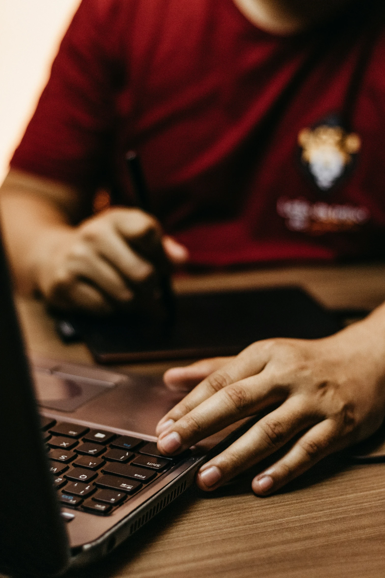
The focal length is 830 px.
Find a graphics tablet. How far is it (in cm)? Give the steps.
Location: (207, 326)
Opposite edges: (62, 333), (329, 312)
Span in the image = sqrt((329 - 62)^2 + (333 - 312)^2) = 268 px
Actual span: about 22.9 cm
Depth = focal length * actual span / span in the image = 830 * 22.9 / 268 = 70.9 cm
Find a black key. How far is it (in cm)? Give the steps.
Location: (129, 471)
Opposite edges: (104, 467), (154, 476)
Span in the image = sqrt((154 - 104)^2 + (476 - 467)^2) = 51 px
Actual span: about 2.9 cm
Depth = focal length * actual span / span in the image = 830 * 2.9 / 51 = 47.2 cm
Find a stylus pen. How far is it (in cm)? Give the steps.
Location: (146, 208)
Opposite edges: (130, 150), (173, 320)
Span in the image = sqrt((173 - 130)^2 + (320 - 150)^2) = 175 px
Actual span: about 15.8 cm
Depth = focal length * actual span / span in the image = 830 * 15.8 / 175 = 74.9 cm
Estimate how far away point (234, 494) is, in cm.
49.7
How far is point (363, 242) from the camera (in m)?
1.019
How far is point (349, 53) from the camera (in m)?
0.957
